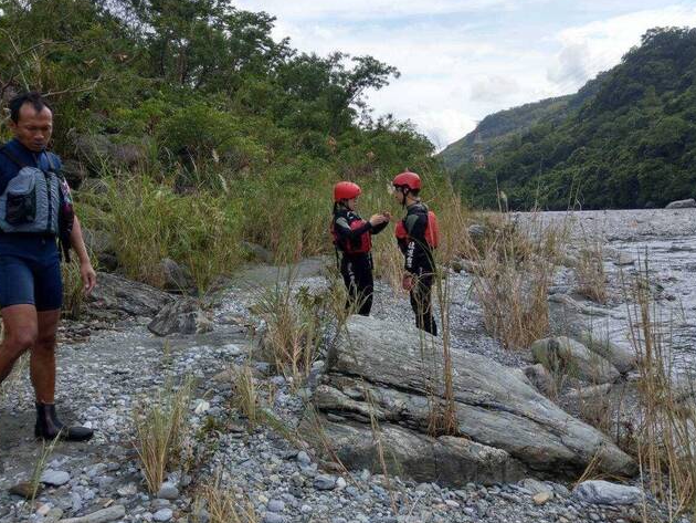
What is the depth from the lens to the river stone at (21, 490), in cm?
260.9
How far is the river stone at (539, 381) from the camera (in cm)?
513.3
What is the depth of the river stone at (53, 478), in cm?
272.9
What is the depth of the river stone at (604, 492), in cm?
315.2
